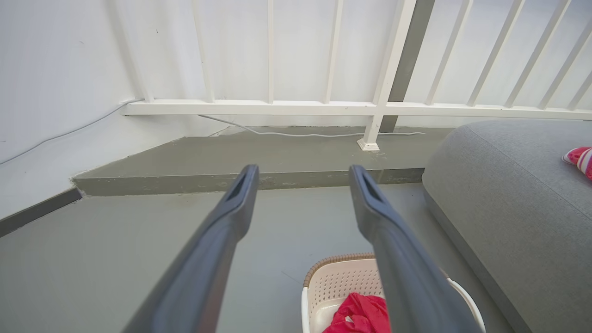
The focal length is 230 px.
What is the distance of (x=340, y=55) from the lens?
0.91 metres

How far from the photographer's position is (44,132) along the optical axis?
553 millimetres

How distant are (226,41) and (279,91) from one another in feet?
0.90

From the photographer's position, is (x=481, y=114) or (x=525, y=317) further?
(x=481, y=114)

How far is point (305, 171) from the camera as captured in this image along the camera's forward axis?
2.501ft

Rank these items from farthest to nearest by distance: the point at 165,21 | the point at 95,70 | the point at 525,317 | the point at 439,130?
the point at 439,130
the point at 165,21
the point at 95,70
the point at 525,317

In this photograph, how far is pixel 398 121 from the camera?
1053 mm

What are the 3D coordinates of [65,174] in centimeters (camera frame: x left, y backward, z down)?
(68.1, -63.8, 4.7)

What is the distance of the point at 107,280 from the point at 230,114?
546mm

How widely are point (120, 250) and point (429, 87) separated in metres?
1.29

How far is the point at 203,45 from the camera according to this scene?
632 mm

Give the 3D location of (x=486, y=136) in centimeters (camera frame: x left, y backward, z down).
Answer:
(-45.3, -51.9, -5.3)

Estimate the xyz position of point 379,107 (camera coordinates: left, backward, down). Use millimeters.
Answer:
(-299, -801, -184)

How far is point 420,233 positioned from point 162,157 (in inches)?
34.48

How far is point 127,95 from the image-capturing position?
67.6 cm

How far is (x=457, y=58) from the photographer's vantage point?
37.21 inches

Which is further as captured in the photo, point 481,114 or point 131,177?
point 481,114

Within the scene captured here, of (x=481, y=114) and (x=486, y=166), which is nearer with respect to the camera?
(x=486, y=166)

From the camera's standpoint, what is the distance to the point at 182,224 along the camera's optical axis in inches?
25.60

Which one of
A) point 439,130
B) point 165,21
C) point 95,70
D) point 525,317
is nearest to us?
point 525,317

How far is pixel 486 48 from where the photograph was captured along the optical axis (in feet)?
3.04

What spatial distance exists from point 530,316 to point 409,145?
0.66 metres

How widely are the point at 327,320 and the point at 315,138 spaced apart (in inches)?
24.91
